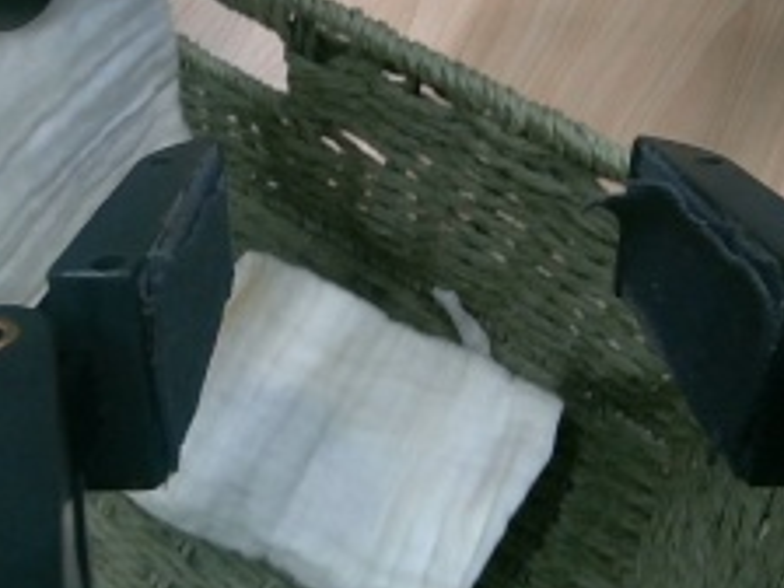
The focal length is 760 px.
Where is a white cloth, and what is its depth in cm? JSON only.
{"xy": [372, 442], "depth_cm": 21.5}
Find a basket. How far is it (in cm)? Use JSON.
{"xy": [418, 183], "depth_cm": 19.6}
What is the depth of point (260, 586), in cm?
21.4
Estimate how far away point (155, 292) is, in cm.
7.4
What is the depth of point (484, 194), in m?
0.18
